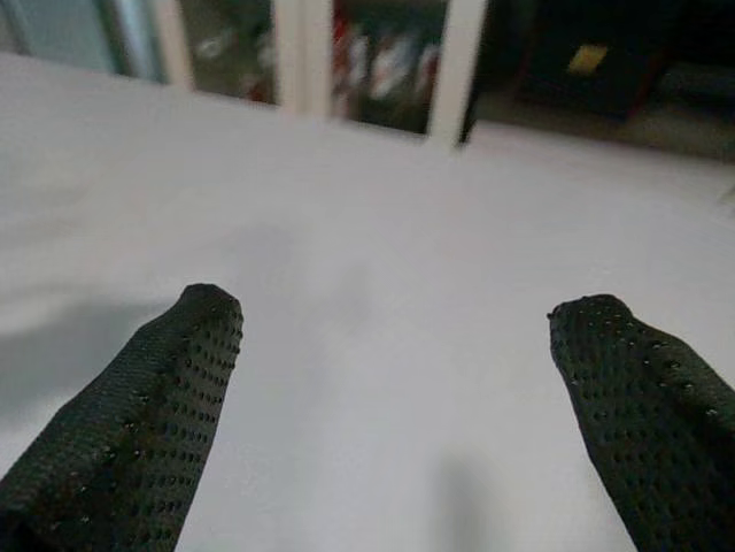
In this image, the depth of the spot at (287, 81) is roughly 935 millimetres.
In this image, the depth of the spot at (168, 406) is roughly 67 millimetres.
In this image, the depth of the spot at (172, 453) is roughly 69 millimetres.
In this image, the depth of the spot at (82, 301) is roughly 307 millimetres.
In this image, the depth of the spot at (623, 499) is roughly 75 millimetres.
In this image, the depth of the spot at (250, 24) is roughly 981 millimetres.
